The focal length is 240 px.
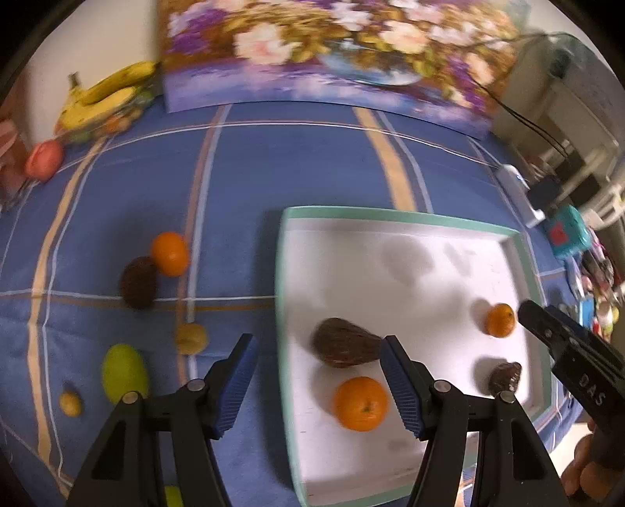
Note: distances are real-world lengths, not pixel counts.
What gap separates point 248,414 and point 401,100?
45.3 centimetres

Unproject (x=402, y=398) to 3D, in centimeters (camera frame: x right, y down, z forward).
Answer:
(3.4, 4.9, 8.0)

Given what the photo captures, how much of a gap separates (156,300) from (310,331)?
0.128 meters

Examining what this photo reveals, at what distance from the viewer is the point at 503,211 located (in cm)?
27.3

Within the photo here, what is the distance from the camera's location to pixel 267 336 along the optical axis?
0.170 m

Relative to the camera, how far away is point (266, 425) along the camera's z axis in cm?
14.5

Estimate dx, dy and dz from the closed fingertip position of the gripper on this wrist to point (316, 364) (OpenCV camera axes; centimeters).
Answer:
(0.1, 3.1, 3.5)

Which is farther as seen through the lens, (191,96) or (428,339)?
(191,96)

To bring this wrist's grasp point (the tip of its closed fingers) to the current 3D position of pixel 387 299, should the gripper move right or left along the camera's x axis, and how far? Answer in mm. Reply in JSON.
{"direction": "right", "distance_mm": 60}

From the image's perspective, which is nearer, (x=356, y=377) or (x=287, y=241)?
(x=356, y=377)

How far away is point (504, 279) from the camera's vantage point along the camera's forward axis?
8.87 inches

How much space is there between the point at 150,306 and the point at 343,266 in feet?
0.540

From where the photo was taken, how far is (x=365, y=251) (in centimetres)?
20.5

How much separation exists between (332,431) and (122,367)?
0.514 ft

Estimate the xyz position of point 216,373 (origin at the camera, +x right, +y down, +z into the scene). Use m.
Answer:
(-0.038, 0.038, 0.081)

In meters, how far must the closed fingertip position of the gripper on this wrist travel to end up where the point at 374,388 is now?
0.054

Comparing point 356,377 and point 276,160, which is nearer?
point 356,377

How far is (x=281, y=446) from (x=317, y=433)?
28 mm

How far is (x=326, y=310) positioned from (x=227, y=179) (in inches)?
6.22

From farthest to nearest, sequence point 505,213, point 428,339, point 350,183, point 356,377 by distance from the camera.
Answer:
point 505,213, point 350,183, point 428,339, point 356,377

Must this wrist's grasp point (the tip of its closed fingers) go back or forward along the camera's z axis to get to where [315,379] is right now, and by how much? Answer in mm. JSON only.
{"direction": "forward", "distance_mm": 30}

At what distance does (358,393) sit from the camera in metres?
0.134

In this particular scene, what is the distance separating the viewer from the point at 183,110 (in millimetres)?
258

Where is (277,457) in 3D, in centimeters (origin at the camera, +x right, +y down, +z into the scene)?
(-2.8, 13.3, 13.6)

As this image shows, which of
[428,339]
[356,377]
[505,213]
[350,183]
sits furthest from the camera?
[505,213]

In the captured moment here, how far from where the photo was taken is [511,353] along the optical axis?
0.626 ft

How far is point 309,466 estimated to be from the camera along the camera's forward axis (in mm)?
135
